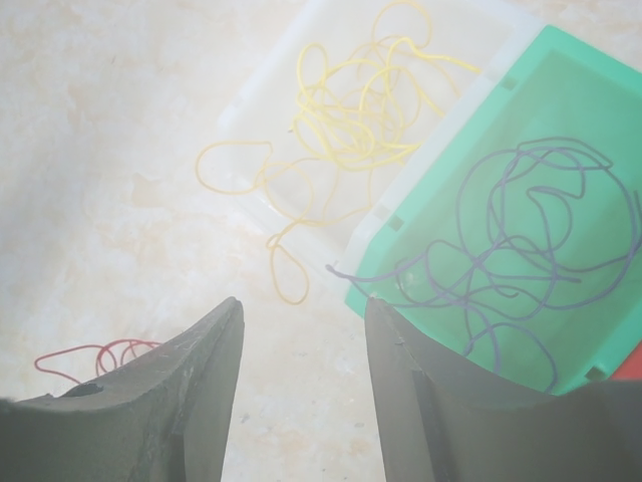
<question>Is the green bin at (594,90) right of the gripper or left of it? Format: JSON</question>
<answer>{"result": "right"}</answer>
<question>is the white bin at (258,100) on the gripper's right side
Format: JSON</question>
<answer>{"result": false}</answer>
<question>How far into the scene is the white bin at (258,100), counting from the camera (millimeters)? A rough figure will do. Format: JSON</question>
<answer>{"result_mm": 261}</answer>
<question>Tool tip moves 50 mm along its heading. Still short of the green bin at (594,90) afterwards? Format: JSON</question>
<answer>{"result": true}</answer>
